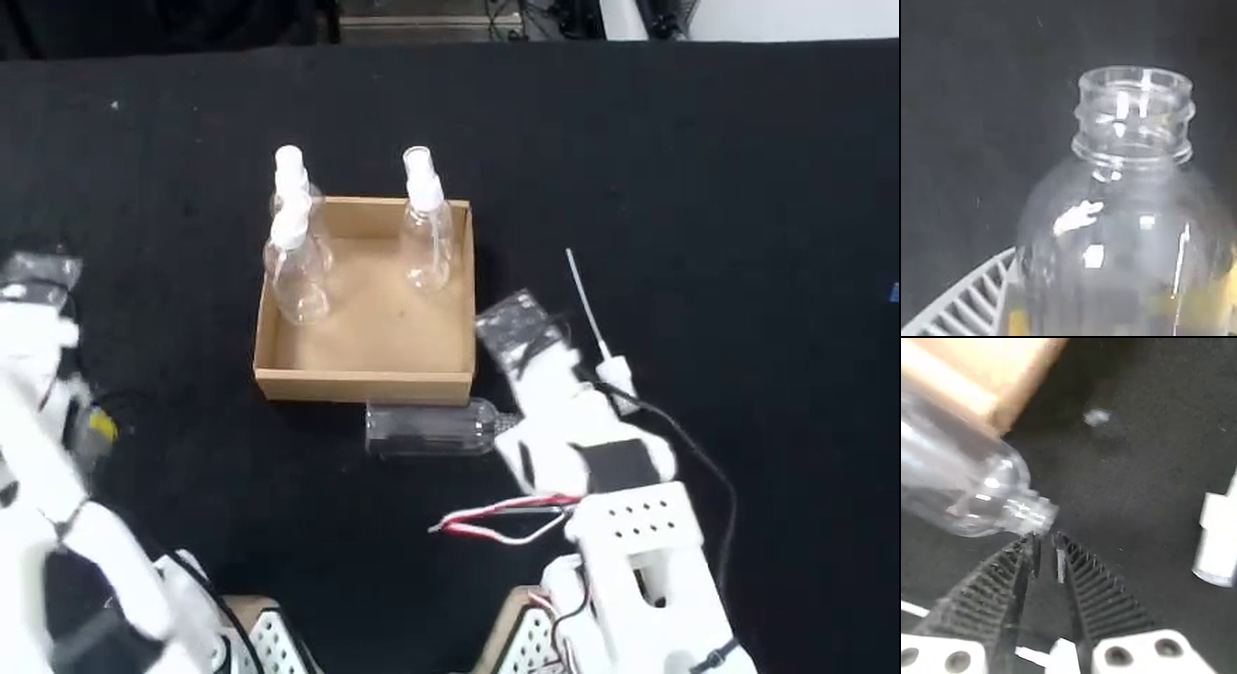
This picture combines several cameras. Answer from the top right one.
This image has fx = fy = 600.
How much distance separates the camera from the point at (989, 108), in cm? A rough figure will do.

19 centimetres.

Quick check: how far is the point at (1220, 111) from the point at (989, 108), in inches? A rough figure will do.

3 inches.

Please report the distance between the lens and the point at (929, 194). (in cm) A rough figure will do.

21 centimetres.

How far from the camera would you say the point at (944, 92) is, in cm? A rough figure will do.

20 centimetres.

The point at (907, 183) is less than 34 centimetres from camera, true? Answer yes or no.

Yes.

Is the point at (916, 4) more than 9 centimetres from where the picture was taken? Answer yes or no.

Yes.

